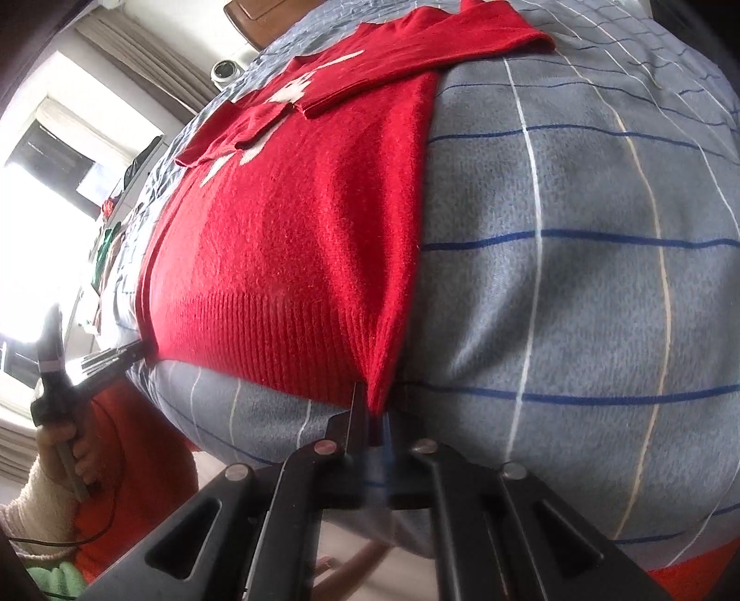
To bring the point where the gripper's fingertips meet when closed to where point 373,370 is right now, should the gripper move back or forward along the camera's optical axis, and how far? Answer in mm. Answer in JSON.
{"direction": "back", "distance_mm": 34}

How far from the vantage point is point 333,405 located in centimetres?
10.7

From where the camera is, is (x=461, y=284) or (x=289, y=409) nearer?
(x=461, y=284)

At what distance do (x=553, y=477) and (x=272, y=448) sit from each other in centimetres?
11.7

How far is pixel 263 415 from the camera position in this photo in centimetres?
12.2

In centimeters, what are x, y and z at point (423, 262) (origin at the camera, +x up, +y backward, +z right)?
(1.8, -9.3, 1.7)

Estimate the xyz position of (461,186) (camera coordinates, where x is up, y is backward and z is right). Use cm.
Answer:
(4.8, -9.2, 3.2)

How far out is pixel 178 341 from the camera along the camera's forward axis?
17.1 cm

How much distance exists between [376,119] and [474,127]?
5.4cm

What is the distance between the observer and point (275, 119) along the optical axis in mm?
192

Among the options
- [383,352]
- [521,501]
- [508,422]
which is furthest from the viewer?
[383,352]

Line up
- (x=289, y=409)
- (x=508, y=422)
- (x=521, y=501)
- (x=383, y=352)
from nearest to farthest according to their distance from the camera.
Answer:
(x=521, y=501) → (x=508, y=422) → (x=383, y=352) → (x=289, y=409)

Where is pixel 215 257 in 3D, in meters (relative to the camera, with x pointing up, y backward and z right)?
(0.036, -0.149, -0.095)

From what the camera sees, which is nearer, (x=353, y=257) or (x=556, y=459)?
(x=556, y=459)

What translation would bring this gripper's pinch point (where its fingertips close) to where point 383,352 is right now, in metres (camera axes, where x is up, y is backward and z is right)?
(0.025, 0.037, 0.002)

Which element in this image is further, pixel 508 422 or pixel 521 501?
pixel 508 422

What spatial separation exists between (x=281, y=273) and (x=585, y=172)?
0.129m

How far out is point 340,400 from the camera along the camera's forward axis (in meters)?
0.105

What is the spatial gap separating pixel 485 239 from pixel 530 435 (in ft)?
0.203

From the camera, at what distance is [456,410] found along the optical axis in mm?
83

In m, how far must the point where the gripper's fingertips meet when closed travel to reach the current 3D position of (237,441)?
0.081

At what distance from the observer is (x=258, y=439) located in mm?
123

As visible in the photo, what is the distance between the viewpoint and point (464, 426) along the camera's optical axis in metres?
0.081

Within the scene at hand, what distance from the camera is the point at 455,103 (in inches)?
4.26

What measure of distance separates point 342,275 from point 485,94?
0.121 m

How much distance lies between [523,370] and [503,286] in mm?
25

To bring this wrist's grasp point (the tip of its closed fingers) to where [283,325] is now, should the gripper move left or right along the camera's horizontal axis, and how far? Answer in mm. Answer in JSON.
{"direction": "left", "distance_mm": 38}
